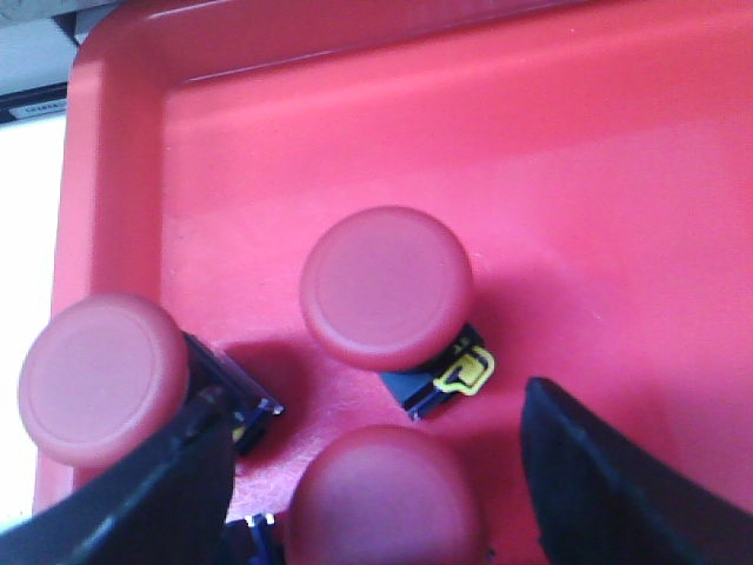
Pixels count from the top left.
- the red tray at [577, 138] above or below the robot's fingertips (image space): above
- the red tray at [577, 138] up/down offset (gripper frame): 0.04 meters up
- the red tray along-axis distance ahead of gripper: 0.12 meters
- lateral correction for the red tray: 0.07 meters right
